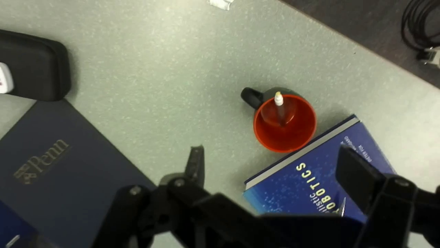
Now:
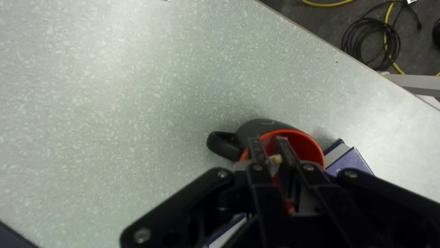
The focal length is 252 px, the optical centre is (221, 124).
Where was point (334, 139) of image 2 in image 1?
[349, 114]
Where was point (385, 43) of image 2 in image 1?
out of view
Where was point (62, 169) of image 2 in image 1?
[156, 120]
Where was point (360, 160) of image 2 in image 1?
[365, 131]
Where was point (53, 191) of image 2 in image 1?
[150, 134]
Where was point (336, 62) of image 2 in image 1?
[354, 53]
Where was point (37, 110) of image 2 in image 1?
[143, 82]
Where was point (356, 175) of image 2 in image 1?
on the gripper
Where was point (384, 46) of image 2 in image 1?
out of view
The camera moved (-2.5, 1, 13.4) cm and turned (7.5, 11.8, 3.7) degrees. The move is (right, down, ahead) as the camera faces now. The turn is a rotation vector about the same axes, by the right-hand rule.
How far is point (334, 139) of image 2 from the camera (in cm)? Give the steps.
In image 1: (349, 114)
Lens distortion: small
With the camera's turn undone = (349, 114) rotated by (-7.5, -11.8, -3.7) degrees = (289, 141)
Shift in x = 289 − 334 = -45 px
Pixels from centre = 289 − 221 = 68 px
Depth = (focal length × move right − pixels from centre × move ahead) / shift = (252 × (-2.5) − 68 × 13.4) / (-45) = (-630 − 911.2) / (-45) = -1541.2 / (-45) = 34.2 cm
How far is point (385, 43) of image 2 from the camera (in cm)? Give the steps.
In image 1: out of view, so can't triangulate
Depth ≈ 104.8 cm
